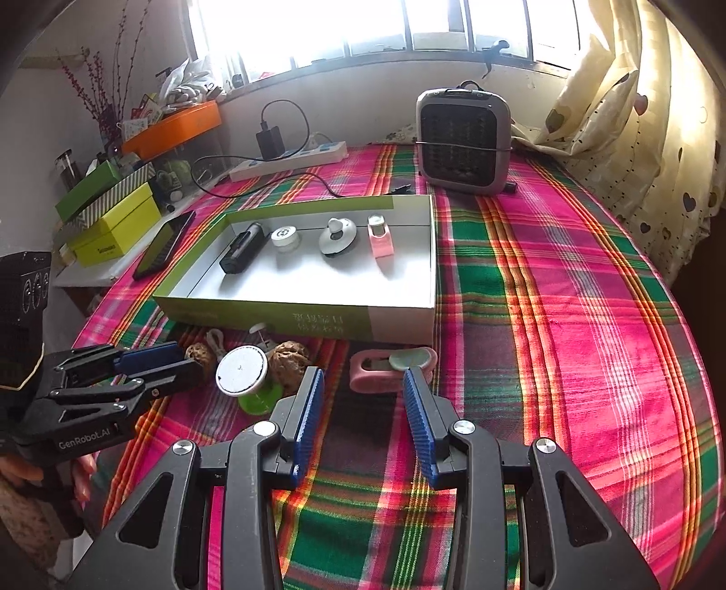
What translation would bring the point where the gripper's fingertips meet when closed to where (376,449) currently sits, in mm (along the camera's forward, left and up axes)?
(5, -8, -40)

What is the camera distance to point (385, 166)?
423 millimetres

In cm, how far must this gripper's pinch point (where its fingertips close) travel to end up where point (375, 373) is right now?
1.7

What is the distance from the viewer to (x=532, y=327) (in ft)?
0.55

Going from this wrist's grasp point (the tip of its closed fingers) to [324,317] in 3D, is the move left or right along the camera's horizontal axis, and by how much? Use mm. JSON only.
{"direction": "left", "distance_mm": 23}

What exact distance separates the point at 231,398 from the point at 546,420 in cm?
19.9

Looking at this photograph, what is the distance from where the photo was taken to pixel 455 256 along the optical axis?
0.762 feet

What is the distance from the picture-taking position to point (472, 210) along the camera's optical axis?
28.5 centimetres

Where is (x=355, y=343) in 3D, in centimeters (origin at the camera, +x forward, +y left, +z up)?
(18.5, 0.4, -2.6)

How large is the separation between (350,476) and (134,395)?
12.6cm

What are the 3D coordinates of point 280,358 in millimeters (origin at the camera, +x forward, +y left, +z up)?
(148, 44, -30)

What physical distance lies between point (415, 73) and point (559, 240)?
0.48 meters

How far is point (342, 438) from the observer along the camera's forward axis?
0.14 metres

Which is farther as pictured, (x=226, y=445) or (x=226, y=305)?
(x=226, y=305)

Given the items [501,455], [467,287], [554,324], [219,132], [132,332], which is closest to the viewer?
[501,455]

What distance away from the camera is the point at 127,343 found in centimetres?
22.4

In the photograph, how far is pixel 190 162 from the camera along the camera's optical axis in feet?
1.74

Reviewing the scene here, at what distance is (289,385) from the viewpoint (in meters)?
0.15

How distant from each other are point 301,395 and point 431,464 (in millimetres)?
52

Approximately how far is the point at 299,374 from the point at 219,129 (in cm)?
76.2

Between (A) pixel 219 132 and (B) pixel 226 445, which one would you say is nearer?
(B) pixel 226 445

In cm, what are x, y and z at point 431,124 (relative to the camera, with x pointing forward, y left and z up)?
(27.3, -8.4, 21.4)

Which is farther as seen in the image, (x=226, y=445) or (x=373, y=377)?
(x=373, y=377)

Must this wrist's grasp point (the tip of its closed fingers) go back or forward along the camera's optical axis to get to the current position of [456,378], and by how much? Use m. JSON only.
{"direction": "forward", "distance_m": 0.027}

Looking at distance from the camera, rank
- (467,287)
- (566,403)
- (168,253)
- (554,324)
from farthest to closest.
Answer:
(168,253) → (467,287) → (554,324) → (566,403)

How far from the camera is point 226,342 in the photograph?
0.20 meters

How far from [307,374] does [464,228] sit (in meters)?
0.22
